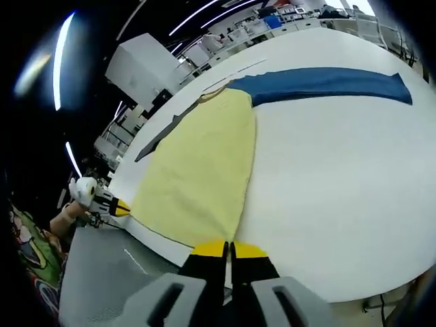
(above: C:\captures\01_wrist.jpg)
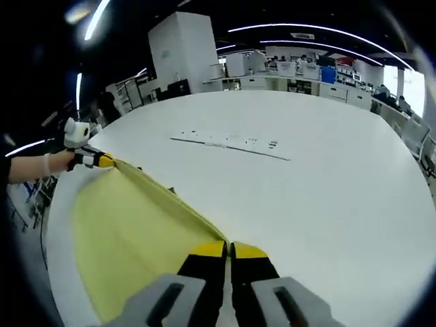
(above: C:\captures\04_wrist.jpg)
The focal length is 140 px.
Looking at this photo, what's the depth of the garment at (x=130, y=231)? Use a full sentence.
The range from the camera to the garment at (x=130, y=231) is 13.9 centimetres.
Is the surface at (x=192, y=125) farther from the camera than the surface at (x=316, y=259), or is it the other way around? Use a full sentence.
Checking the surface at (x=192, y=125) against the surface at (x=316, y=259), the farther from the camera turns out to be the surface at (x=192, y=125).
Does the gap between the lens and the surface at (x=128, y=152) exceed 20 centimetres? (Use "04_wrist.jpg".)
yes
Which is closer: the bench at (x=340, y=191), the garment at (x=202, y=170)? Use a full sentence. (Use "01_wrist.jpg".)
Comparing the bench at (x=340, y=191) with the garment at (x=202, y=170), the nearer to the camera is the bench.
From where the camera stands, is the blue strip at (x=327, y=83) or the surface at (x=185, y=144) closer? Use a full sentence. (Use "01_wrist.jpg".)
The nearer to the camera, of the blue strip at (x=327, y=83) and the surface at (x=185, y=144), is the blue strip at (x=327, y=83).
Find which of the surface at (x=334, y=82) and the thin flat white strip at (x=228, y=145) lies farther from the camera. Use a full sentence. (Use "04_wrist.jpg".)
For the surface at (x=334, y=82) versus the thin flat white strip at (x=228, y=145), the deeper object is the surface at (x=334, y=82).
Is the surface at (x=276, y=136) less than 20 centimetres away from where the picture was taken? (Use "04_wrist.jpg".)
no
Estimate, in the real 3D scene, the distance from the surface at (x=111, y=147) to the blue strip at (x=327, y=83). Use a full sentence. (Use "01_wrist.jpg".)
The surface at (x=111, y=147) and the blue strip at (x=327, y=83) are 628.2 centimetres apart.
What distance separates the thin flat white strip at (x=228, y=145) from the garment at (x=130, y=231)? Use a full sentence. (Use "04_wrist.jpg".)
The 3D distance between the thin flat white strip at (x=228, y=145) and the garment at (x=130, y=231) comes to 22.1 centimetres.
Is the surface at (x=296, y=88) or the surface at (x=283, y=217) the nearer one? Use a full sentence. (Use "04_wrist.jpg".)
For the surface at (x=296, y=88) versus the surface at (x=283, y=217), closer to the camera is the surface at (x=283, y=217).
